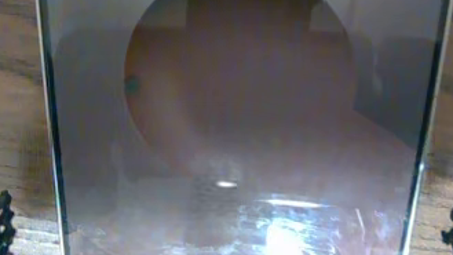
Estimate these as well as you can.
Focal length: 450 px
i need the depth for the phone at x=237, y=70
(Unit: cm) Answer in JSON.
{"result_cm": 9.3}
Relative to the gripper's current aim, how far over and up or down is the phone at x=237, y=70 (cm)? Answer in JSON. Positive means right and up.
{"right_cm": 0.0, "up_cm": 3.1}
